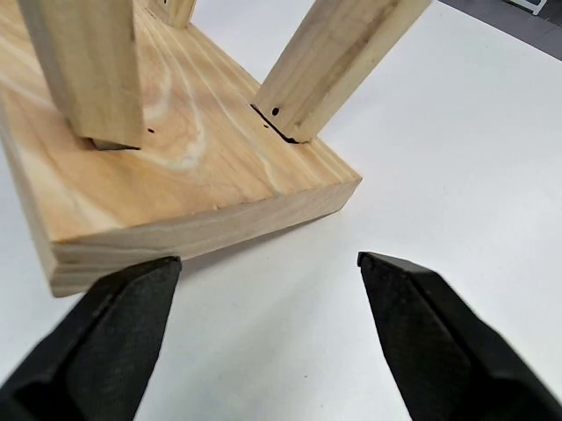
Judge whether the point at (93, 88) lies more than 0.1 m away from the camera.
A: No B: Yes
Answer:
A
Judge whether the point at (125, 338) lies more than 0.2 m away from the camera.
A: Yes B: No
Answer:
B
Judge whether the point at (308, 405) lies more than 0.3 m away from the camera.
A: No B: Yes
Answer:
A
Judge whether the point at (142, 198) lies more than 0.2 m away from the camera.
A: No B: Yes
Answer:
A
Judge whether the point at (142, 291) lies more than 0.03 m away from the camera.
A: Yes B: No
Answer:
A
